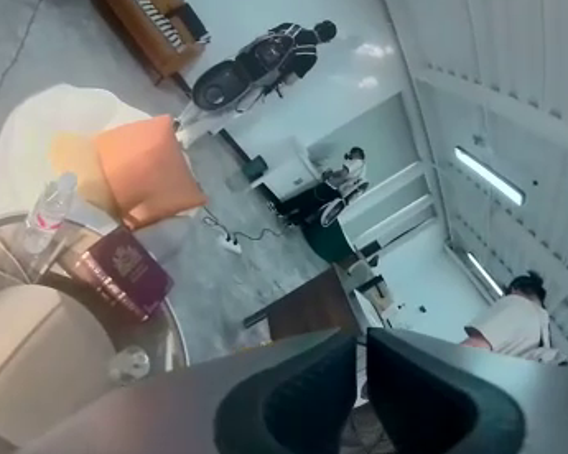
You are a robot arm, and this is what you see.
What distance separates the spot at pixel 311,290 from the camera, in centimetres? 154.0 centimetres
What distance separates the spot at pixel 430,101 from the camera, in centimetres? 301.7 centimetres
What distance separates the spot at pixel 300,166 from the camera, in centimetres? 330.3 centimetres
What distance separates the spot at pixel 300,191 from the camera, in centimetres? 353.8 centimetres
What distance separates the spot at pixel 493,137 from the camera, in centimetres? 211.3 centimetres
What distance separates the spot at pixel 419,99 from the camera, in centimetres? 314.1 centimetres
